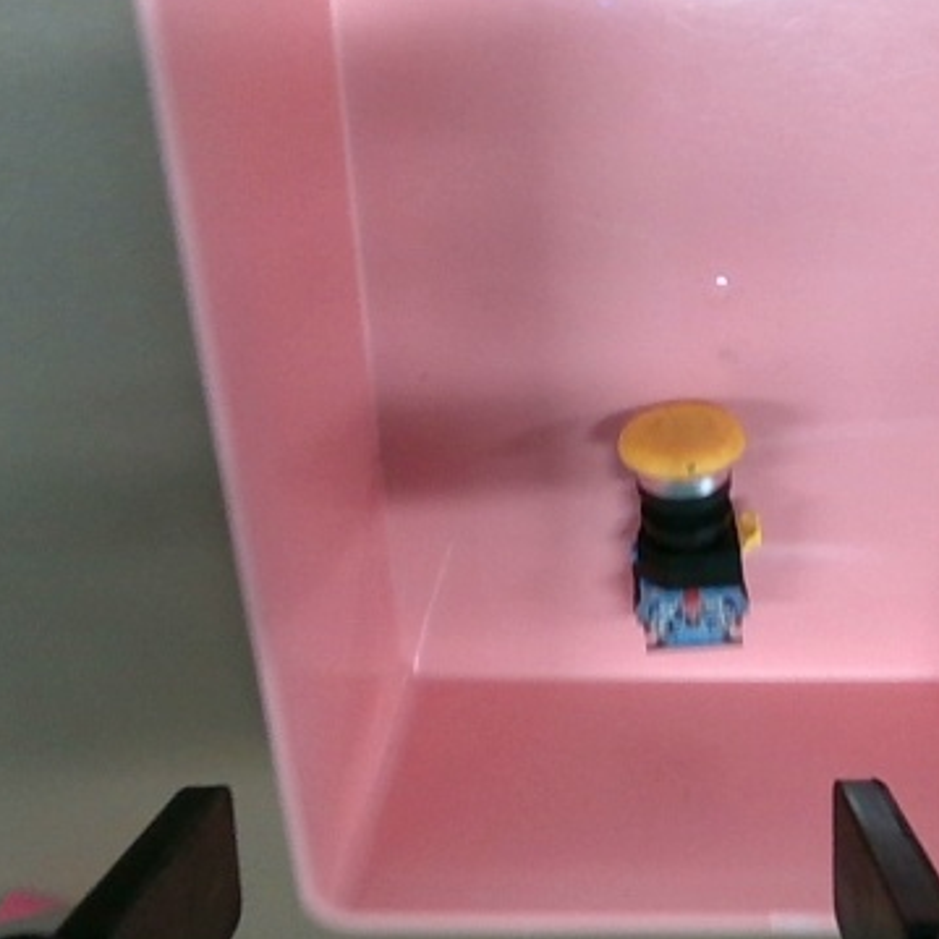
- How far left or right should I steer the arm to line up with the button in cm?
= right by 3.9
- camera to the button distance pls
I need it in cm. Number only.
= 31.2
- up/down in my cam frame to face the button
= up
